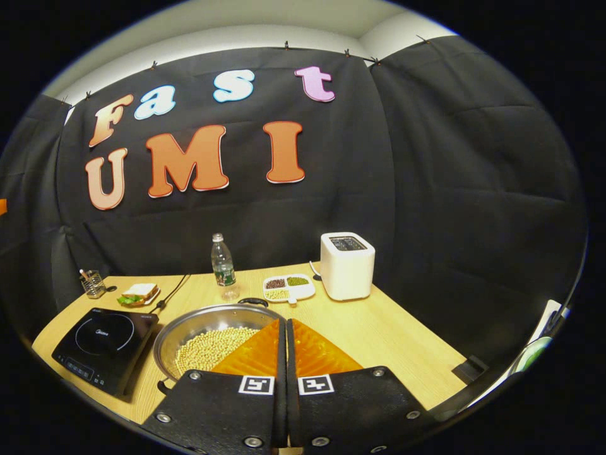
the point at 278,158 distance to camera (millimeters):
785
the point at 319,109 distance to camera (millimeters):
791
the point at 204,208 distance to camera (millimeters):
751
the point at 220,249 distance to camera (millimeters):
518
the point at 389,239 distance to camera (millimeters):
964
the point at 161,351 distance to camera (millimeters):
246
